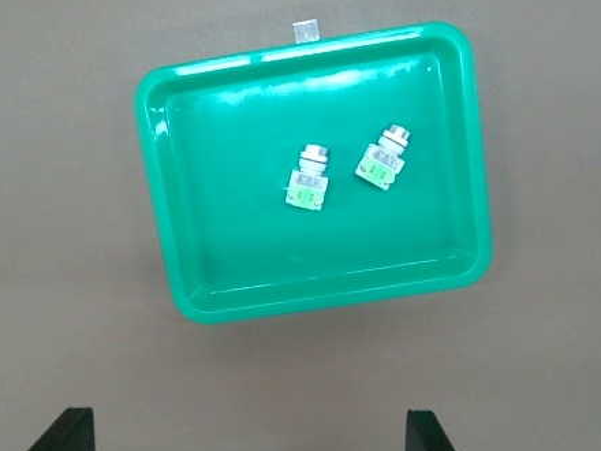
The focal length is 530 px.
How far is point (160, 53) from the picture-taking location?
531 mm

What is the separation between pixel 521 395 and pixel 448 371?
88mm

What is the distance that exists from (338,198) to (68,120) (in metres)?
0.292

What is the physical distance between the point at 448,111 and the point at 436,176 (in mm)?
68

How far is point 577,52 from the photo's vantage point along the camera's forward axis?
535 mm

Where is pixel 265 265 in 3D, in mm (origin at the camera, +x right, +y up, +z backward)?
(-38, -43, -571)

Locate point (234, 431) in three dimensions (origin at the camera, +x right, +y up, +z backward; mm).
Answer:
(-76, -235, -604)

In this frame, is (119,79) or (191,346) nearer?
(119,79)

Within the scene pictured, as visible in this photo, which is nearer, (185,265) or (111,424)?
(185,265)

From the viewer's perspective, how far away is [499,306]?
0.581m

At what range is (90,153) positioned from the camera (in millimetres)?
547

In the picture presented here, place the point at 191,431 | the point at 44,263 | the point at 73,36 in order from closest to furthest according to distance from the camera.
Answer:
1. the point at 73,36
2. the point at 44,263
3. the point at 191,431

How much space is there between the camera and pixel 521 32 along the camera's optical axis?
53.1 centimetres

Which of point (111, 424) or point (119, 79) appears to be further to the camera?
point (111, 424)

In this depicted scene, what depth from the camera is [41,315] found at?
0.578m

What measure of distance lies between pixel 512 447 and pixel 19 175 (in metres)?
0.625

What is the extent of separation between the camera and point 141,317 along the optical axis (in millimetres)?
579

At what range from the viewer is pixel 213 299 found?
562 millimetres

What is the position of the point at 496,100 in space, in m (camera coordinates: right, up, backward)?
(0.199, 0.128, -0.543)

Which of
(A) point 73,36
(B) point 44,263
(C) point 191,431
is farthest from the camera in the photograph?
(C) point 191,431

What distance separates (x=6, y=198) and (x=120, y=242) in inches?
5.15

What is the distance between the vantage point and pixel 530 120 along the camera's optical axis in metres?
0.547

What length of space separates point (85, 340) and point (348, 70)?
1.344ft
